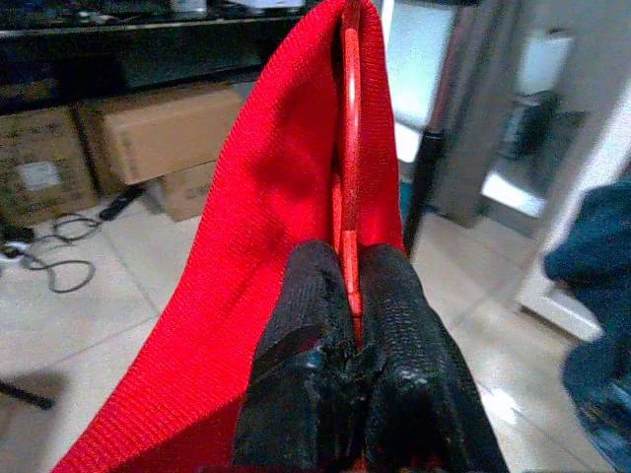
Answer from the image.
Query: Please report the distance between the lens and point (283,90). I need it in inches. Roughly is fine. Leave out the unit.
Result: 4
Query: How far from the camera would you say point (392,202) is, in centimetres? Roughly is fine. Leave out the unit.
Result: 13
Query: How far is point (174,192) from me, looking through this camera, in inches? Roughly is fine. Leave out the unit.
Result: 53
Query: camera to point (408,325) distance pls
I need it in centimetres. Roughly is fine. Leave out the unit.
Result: 6
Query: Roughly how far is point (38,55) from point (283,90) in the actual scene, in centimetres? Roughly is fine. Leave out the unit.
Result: 117
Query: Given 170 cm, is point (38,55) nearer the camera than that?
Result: yes
